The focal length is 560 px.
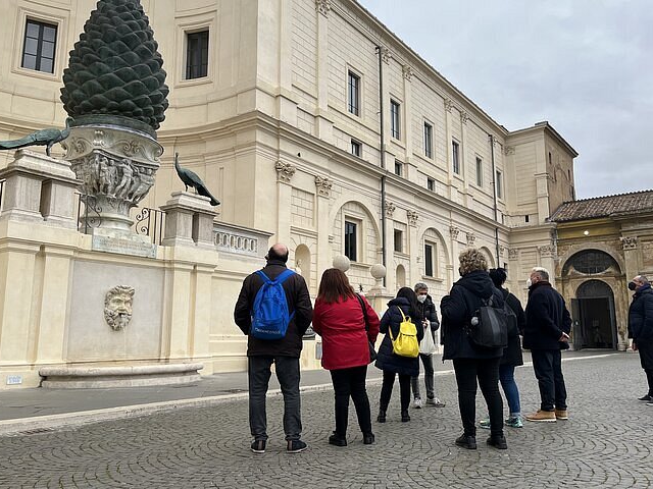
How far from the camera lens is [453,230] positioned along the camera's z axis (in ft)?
107

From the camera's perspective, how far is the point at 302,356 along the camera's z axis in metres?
15.6

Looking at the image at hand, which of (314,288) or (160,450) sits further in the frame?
(314,288)

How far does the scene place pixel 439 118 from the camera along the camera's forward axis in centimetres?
3341

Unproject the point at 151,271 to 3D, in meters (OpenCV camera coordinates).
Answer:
(-3.43, 0.53, 11.12)

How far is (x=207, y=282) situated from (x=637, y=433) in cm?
861

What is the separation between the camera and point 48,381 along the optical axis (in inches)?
362

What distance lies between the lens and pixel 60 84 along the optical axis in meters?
21.2

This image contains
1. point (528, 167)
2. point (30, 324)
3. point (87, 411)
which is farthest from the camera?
point (528, 167)

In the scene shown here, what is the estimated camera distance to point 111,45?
10952mm

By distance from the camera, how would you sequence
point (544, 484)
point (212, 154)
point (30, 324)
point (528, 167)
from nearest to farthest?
1. point (544, 484)
2. point (30, 324)
3. point (212, 154)
4. point (528, 167)

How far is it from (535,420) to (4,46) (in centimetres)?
2179

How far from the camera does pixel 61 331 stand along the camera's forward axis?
9567mm

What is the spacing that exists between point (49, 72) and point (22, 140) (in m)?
13.6

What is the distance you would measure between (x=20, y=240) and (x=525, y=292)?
3423cm

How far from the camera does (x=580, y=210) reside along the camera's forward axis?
3856 centimetres

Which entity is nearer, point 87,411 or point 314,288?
point 87,411

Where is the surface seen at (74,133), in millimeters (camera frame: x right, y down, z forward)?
(-4708, -2074, 10650)

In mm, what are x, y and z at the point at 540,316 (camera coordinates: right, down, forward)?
(2576, 866, 6751)

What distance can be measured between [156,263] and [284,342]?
6626 mm

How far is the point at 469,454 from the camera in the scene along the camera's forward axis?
4908 millimetres

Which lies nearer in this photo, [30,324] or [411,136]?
[30,324]

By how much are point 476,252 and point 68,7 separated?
21855 mm
